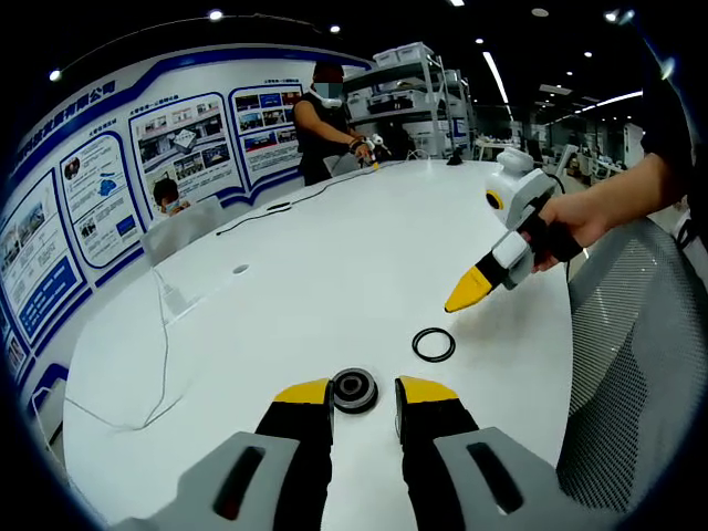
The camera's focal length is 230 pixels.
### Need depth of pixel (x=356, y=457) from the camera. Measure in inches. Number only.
5.8

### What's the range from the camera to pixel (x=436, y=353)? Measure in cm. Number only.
22.5

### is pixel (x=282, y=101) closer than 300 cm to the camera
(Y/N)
Y

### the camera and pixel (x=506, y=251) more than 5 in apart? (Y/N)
Y

